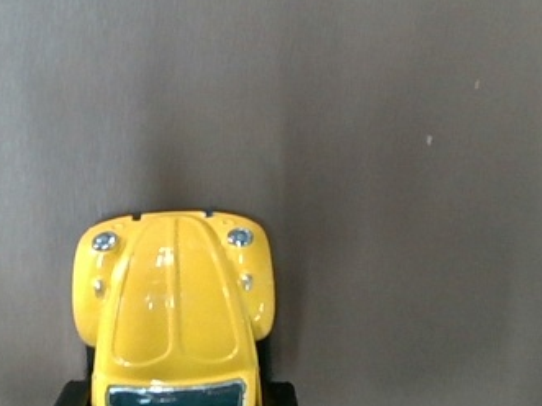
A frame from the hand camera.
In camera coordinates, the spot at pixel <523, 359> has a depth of 0.178 m.
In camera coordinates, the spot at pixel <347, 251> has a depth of 0.167 m.
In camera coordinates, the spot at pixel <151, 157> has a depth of 0.156 m.
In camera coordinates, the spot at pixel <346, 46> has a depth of 0.159 m.
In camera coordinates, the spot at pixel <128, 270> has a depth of 0.139 m.
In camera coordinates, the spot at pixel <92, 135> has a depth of 0.154 m.
